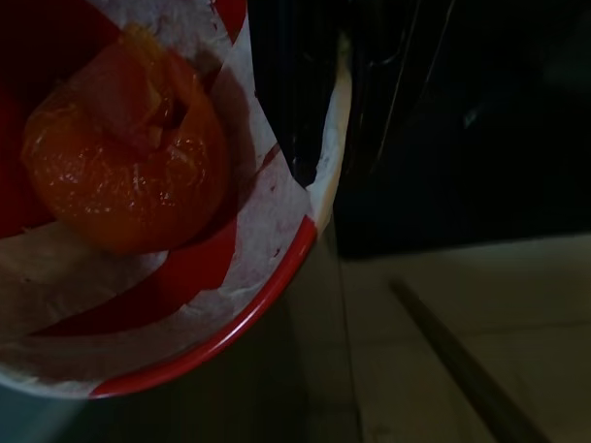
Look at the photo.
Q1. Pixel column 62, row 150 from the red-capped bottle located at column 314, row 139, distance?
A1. No red-capped bottle visible.

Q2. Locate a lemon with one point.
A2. No lemon in view.

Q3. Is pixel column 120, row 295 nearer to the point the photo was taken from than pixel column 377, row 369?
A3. Yes.

